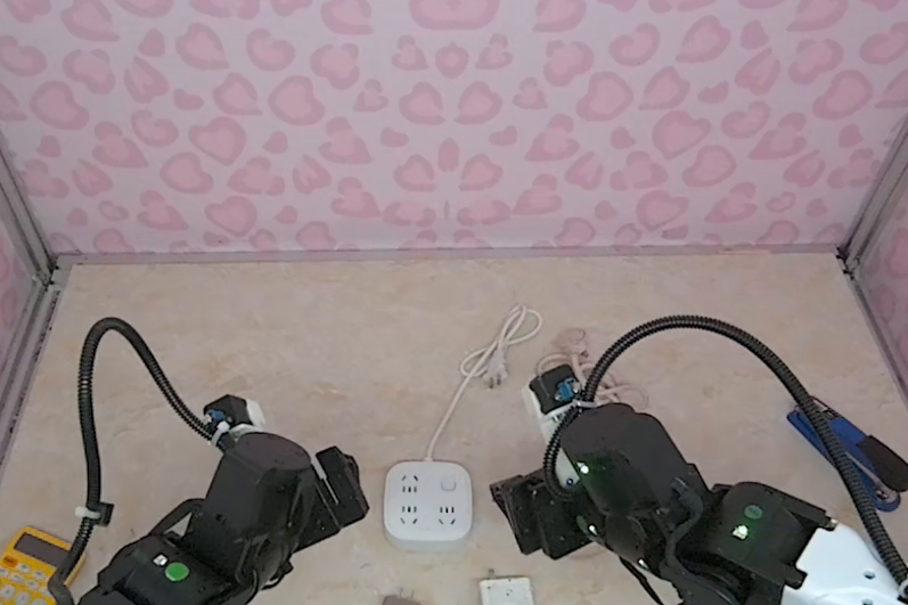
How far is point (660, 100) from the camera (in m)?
1.075
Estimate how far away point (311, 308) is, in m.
1.175
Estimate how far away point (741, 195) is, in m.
1.199
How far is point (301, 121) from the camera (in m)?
1.094
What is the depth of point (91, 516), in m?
0.640
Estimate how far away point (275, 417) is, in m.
1.061
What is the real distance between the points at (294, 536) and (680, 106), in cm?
75.7
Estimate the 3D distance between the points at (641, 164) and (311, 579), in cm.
69.0
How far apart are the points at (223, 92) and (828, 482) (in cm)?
87.4
